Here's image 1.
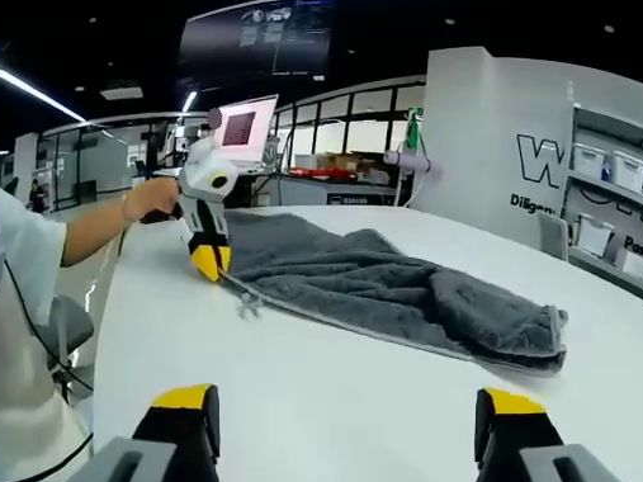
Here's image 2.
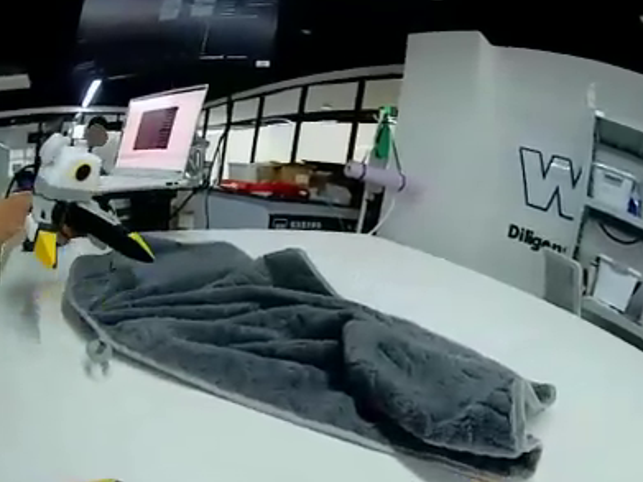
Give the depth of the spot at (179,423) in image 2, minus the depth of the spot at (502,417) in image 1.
129 millimetres

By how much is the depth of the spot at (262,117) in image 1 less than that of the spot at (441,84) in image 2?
1890 millimetres

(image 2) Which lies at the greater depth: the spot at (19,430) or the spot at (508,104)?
the spot at (508,104)

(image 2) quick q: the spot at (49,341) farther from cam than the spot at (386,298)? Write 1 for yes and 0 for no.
0

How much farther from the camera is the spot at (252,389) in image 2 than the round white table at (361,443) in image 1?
99 millimetres

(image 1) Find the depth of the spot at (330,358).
221 millimetres

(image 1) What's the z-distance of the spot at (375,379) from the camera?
196 millimetres

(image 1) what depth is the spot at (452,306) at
258 millimetres

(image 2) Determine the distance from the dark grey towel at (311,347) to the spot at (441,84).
2997 millimetres

